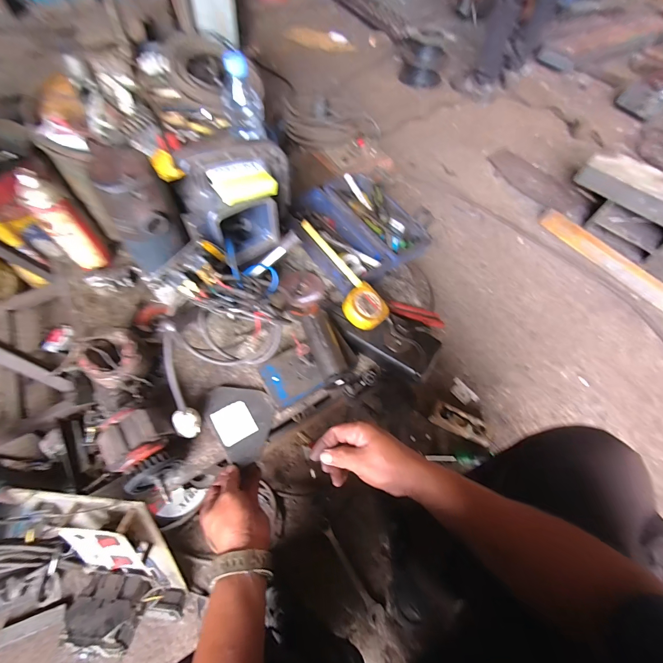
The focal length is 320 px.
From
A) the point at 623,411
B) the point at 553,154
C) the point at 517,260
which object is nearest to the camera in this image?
the point at 623,411

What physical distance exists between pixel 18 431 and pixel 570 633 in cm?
104.4

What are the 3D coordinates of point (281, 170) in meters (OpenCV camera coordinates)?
(-0.076, -0.247, 0.495)

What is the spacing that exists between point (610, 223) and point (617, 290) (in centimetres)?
28.8

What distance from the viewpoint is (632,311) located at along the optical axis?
1077 millimetres

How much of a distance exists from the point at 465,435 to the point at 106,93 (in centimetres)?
122.0

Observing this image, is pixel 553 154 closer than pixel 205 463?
No

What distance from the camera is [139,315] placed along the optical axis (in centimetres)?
63.3

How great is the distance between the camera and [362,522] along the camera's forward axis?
2.474 ft

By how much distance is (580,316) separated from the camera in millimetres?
1061

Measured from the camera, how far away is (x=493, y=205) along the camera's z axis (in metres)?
1.287

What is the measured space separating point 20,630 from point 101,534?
1.524 ft

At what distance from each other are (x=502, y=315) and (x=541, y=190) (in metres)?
0.682

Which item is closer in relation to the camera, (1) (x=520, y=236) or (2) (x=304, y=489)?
(2) (x=304, y=489)

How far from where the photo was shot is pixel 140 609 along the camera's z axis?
0.568 m

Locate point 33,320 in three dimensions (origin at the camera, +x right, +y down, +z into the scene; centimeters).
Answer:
(-85.2, -3.2, 92.3)

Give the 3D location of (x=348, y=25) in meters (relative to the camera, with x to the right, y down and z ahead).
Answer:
(0.105, -1.902, 2.003)

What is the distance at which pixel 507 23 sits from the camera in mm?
1445

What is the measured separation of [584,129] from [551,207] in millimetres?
656

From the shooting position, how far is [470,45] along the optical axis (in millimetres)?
1833

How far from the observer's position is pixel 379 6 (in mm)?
2030

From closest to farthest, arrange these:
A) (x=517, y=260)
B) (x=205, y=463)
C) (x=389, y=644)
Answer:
(x=205, y=463), (x=389, y=644), (x=517, y=260)

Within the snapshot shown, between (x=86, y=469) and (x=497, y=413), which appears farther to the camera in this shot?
(x=497, y=413)
